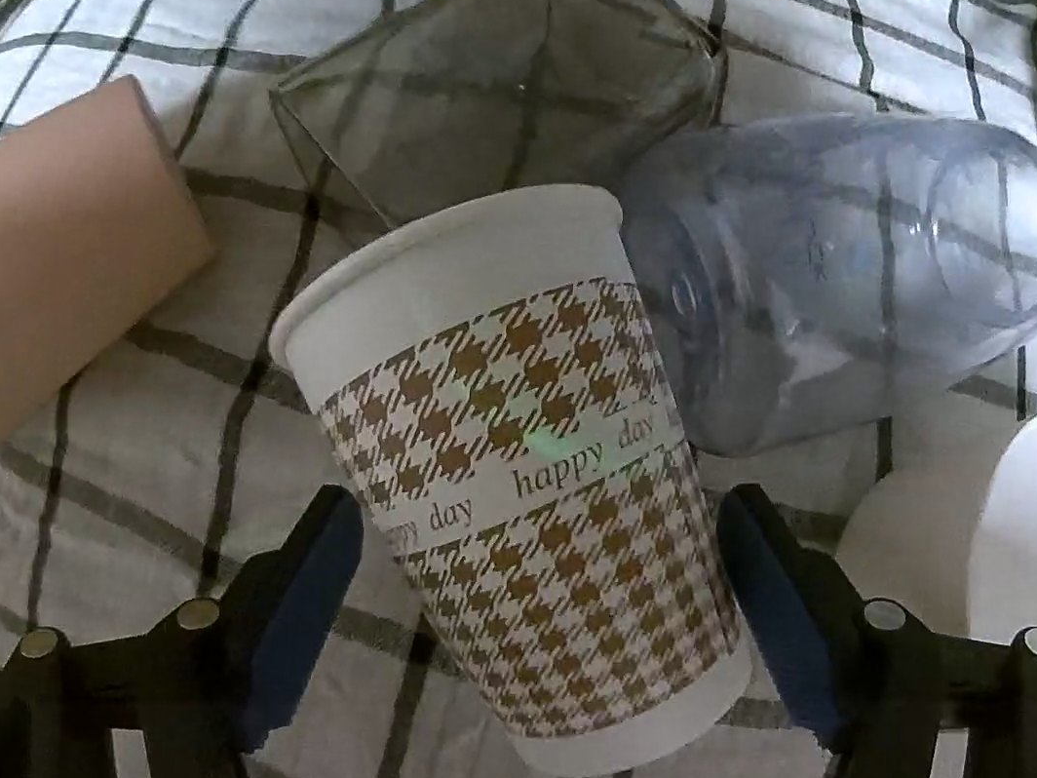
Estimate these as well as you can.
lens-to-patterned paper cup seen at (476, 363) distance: 80 mm
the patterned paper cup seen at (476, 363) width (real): 49 mm
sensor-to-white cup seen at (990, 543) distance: 78 mm
